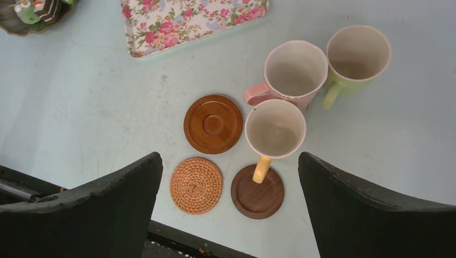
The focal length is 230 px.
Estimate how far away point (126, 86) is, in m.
0.479
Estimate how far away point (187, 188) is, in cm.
41.3
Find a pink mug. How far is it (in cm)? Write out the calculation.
Position in the image: (297, 61)
Edges: (265, 64), (314, 95)
Size in the image = √((314 − 265)² + (95 − 64)²) = 58 px
Real size ≈ 7.9 cm
Depth = focal length × real size / size in the image = 230 × 7.9 / 58 = 31.3 cm
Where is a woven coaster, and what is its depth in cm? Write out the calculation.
Position in the image: (197, 180)
Edges: (189, 213), (202, 158)
Size in the image = √((202 − 189)² + (213 − 158)²) = 57 px
Real size ≈ 10.0 cm
Depth = focal length × real size / size in the image = 230 × 10.0 / 57 = 40.4 cm
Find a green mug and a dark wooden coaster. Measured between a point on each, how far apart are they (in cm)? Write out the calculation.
Green mug: pixel (358, 48), depth ≈ 33.4 cm
Dark wooden coaster: pixel (257, 198), depth ≈ 38.8 cm
Offset across the image ≈ 27.4 cm
Depth offset = 38.8 − 33.4 = 5.4 cm
Straight-line distance = √(offset across the image² + depth offset²) = √(27.4² + 5.4²) = 27.9 cm
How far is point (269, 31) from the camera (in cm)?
44.3
